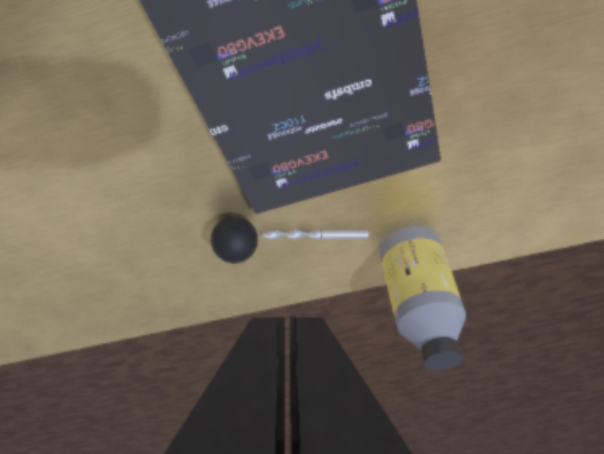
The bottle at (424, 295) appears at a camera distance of 448 millimeters.
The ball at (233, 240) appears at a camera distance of 440 millimeters.
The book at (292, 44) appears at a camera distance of 342 millimeters.
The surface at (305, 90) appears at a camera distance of 367 millimeters.
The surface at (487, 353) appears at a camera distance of 2395 millimeters.
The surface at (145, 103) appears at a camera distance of 379 millimeters.
